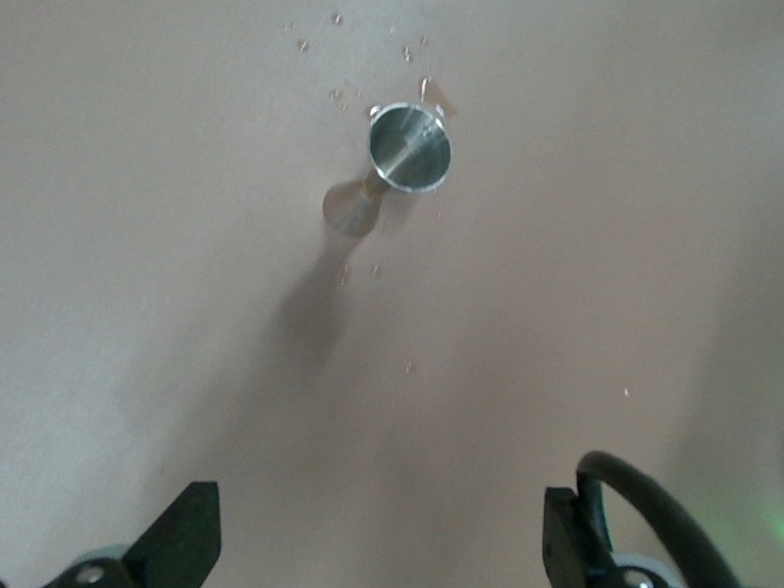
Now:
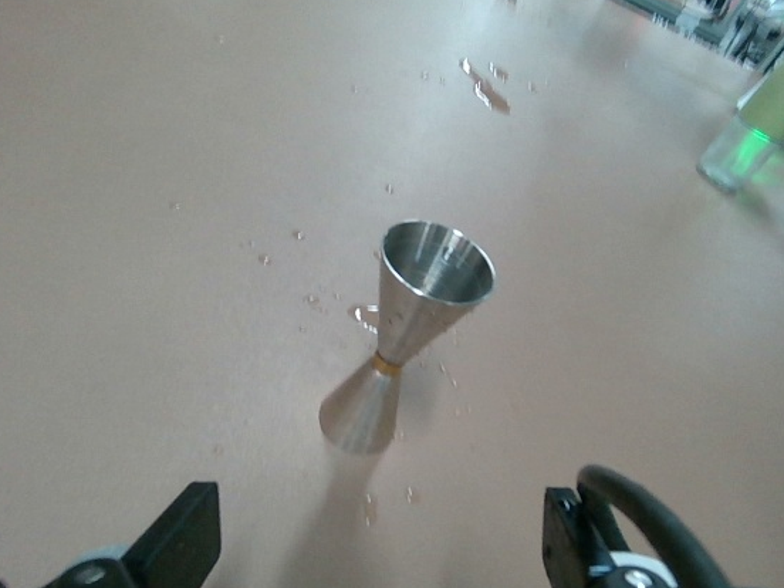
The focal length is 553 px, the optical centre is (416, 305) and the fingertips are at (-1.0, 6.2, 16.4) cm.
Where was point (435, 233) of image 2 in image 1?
[417, 115]
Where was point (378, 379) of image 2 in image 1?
[364, 199]
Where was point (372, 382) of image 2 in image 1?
[360, 199]
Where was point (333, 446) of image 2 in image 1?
[328, 226]
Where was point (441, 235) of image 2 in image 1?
[422, 117]
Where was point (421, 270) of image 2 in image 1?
[402, 140]
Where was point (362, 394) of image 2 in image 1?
[352, 202]
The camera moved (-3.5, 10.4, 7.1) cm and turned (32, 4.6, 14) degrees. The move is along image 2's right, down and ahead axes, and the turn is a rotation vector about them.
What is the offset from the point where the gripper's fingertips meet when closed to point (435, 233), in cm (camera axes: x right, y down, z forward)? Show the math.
Same point in image 1: (417, 115)
Lens distortion: small
Corrected for the turn = (417, 115) rotated by (-32, -4.6, -14) degrees = (365, 441)
Parallax in y = 441 − 233 = 208 px
Pixels from centre = 441 − 305 = 136 px
Depth = (focal length × move down − pixels from centre × move ahead) ÷ parallax = (553 × 10.4 − 136 × 7.1) ÷ 208 = (5751.2 − 965.6) ÷ 208 = 4785.6 ÷ 208 = 23.0 cm
Right of the camera = (x − centre x) × depth ÷ focal length = (435 − 416) × 23.0 ÷ 553 = 0.8 cm
Down from the camera = (y − centre y) × depth ÷ focal length = (233 − 305) × 23.0 ÷ 553 = -3.0 cm
Offset = (right, down, depth) − fingertips = (0.8, -3.0, 23.0) − (-1.0, 6.2, 16.4) = (1.8, -9.2, 6.6) cm
Between the fingers? no
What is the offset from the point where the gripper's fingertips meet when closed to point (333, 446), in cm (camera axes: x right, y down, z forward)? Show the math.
Same point in image 1: (328, 226)
Lens distortion: small
Corrected for the turn = (328, 226) rotated by (-32, -4.6, -14) degrees = (293, 582)
Parallax in y = 582 − 446 = 136 px
Pixels from centre = 582 − 305 = 277 px
Depth = (focal length × move down − pixels from centre × move ahead) ÷ parallax = (553 × 10.4 − 277 × 7.1) ÷ 136 = (5751.2 − 1966.7) ÷ 136 = 3784.5 ÷ 136 = 27.8 cm
Right of the camera = (x − centre x) × depth ÷ focal length = (333 − 416) × 27.8 ÷ 553 = -4.2 cm
Down from the camera = (y − centre y) × depth ÷ focal length = (446 − 305) × 27.8 ÷ 553 = 7.1 cm
Offset = (right, down, depth) − fingertips = (-4.2, 7.1, 27.8) − (-1.0, 6.2, 16.4) = (-3.2, 0.9, 11.4) cm
Between the fingers? no
